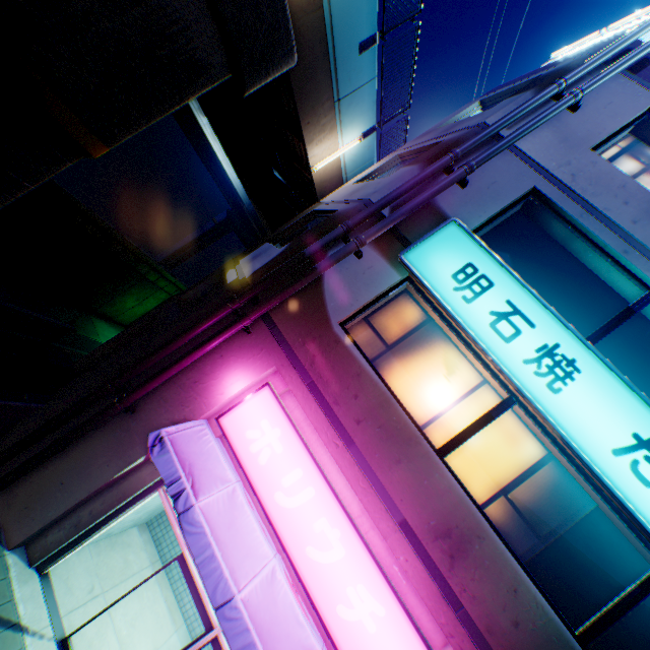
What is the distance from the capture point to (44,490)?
569 cm

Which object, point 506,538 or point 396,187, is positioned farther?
point 396,187

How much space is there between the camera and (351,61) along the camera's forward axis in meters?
8.27

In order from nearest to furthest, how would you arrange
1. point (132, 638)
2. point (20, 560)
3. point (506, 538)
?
point (506, 538)
point (20, 560)
point (132, 638)

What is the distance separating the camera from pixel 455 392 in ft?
19.3

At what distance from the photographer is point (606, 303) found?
603 cm

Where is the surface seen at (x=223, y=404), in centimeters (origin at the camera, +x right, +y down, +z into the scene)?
(-184, 145, 591)

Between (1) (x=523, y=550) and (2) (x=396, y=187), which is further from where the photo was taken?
(2) (x=396, y=187)

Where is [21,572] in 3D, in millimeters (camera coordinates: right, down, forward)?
(-5072, 4138, 5438)

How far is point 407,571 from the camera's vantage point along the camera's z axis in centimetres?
462

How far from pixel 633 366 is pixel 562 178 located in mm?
3664

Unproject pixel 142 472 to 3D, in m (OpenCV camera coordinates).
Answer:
(-3.27, 2.65, 5.84)

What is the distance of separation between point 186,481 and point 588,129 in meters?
9.77

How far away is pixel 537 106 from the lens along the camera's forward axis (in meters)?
6.55

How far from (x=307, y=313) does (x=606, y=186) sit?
239 inches

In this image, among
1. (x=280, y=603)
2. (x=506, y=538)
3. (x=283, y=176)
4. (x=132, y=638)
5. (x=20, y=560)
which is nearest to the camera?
(x=280, y=603)

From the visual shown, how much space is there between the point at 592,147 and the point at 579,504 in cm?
663

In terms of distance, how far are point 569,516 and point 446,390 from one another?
2.55 metres

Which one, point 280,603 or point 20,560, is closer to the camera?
point 280,603

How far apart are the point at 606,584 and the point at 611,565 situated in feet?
0.91

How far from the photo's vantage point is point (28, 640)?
4988 mm

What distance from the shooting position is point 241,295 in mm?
5949

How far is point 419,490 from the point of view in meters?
4.91
